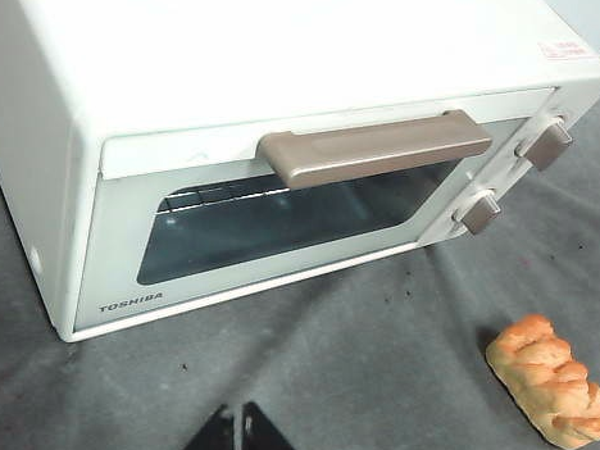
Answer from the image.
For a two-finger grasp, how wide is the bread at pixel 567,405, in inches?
2.2 in.
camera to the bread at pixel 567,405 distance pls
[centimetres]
43.0 cm.
